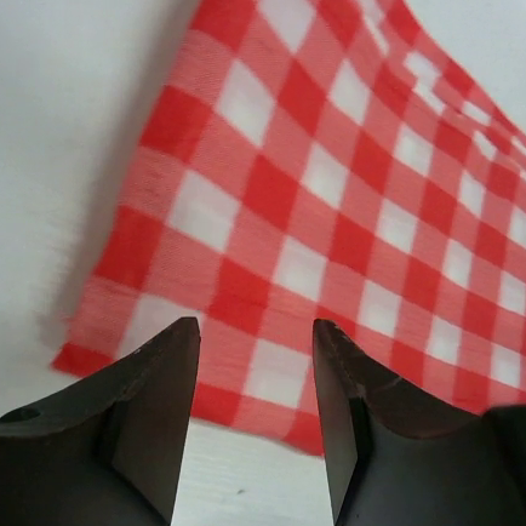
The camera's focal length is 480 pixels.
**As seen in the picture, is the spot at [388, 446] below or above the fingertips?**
The spot at [388, 446] appears below the fingertips in the picture.

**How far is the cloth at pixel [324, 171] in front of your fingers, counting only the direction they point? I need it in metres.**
0.121 metres.

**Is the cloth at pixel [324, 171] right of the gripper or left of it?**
Confirmed: right.

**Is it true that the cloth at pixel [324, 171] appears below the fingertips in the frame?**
No.

